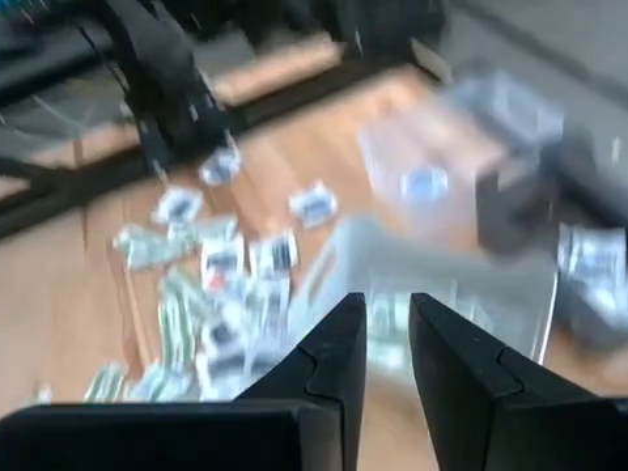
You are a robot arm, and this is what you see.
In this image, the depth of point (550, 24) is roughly 221.0 cm.
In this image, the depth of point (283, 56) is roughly 75.4 cm.
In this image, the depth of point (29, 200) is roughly 63.6 cm.
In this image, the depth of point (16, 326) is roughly 51.5 cm.
